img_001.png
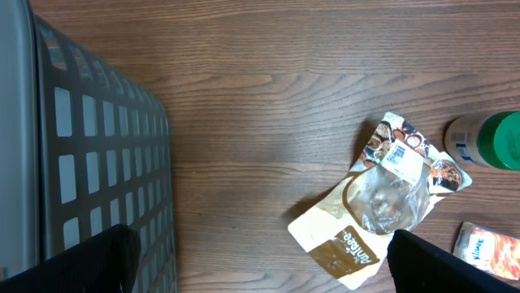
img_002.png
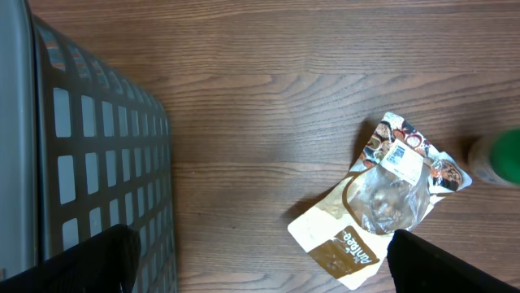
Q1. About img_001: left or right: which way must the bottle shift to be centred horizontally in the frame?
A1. left

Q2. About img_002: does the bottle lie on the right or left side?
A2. right

